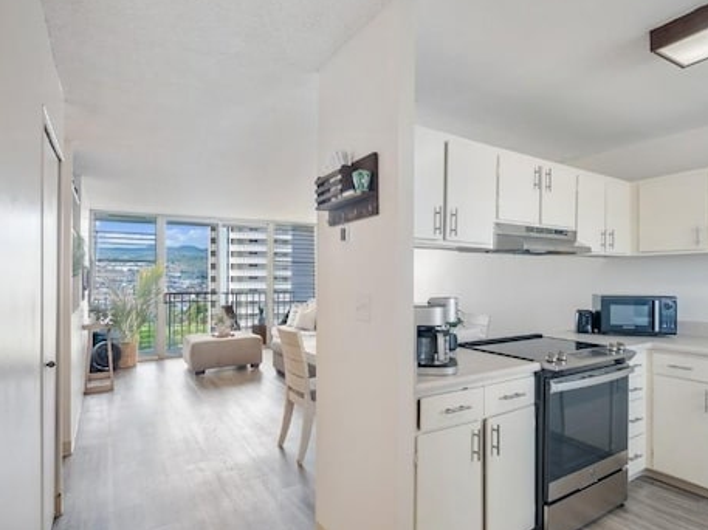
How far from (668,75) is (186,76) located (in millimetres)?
2672

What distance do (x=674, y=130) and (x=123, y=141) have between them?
4351 millimetres

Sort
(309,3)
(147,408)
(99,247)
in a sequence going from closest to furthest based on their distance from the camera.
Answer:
1. (309,3)
2. (147,408)
3. (99,247)

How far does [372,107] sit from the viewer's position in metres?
1.81

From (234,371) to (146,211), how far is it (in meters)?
3.08

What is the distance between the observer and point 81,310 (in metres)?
4.47

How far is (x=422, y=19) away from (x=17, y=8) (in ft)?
4.68

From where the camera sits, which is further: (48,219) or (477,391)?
(48,219)

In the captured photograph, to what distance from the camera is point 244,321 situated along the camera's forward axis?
320 inches

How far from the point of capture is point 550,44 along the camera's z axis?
2021 millimetres

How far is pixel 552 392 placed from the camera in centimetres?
206

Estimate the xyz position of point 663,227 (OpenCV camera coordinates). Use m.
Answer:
(2.31, -0.28, 2.98)

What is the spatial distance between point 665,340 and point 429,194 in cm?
212

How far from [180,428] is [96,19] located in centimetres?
319

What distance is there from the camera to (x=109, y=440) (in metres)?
3.65

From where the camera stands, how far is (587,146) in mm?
3540

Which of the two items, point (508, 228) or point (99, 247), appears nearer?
point (508, 228)

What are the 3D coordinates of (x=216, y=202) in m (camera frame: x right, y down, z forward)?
(-1.95, -0.90, 6.46)

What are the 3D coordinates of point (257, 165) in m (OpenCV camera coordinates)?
(-0.91, -0.97, 4.32)

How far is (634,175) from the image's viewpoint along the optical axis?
136 inches

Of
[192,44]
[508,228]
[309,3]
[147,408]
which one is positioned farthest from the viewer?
[147,408]

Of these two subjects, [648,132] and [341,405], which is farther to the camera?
[648,132]

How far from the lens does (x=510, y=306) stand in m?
4.11
